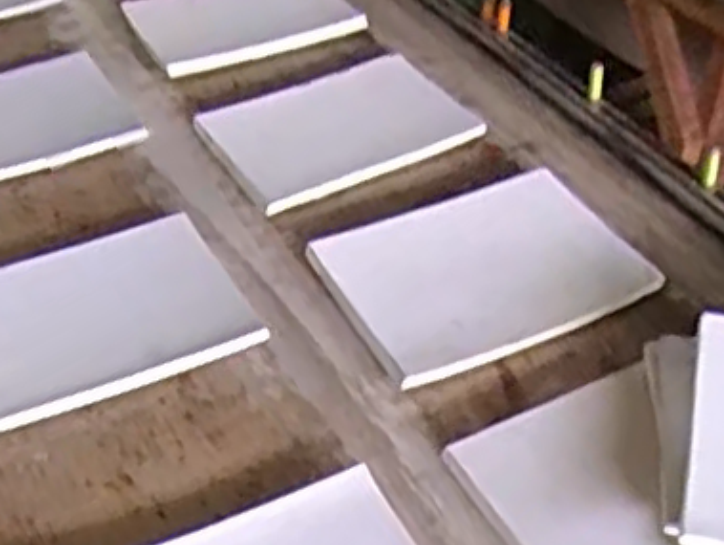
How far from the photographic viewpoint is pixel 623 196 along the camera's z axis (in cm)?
112.3

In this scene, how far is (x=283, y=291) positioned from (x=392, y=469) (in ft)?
0.709

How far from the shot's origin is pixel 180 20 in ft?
4.505

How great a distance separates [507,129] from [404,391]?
1.317 ft

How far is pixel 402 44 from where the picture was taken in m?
1.291

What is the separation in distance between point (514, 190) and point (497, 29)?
0.261 m

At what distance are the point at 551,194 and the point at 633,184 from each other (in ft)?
0.360

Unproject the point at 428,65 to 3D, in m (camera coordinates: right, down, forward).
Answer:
(0.076, -0.234, 1.261)

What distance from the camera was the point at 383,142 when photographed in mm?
1169

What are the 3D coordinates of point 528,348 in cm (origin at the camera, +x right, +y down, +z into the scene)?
(14.1, 6.5, 94.5)

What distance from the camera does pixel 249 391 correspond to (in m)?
0.925

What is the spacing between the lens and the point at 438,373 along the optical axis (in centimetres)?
92.4

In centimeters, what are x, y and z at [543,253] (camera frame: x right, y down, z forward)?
(16.6, -1.7, 101.9)

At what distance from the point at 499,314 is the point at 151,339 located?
0.983 ft

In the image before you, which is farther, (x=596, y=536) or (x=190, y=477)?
(x=190, y=477)

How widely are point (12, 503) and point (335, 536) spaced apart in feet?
0.827

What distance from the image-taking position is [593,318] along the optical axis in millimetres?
962

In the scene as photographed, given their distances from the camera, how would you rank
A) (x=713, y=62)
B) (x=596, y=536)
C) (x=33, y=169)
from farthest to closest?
(x=713, y=62) → (x=33, y=169) → (x=596, y=536)

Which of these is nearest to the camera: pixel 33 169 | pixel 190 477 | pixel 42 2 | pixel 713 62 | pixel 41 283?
pixel 190 477

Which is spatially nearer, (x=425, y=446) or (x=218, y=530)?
(x=218, y=530)

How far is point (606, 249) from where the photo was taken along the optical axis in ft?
3.299

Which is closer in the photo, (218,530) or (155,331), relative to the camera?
(218,530)

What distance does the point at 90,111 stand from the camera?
1.200m
